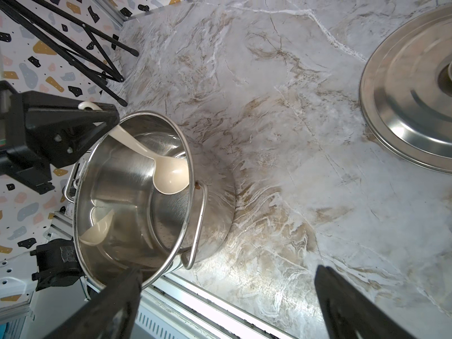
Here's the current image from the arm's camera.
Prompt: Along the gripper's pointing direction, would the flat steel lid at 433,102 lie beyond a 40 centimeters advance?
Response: no

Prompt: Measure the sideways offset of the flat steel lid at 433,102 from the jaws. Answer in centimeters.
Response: 30.2 centimeters right

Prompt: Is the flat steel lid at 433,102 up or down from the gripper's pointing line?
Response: up

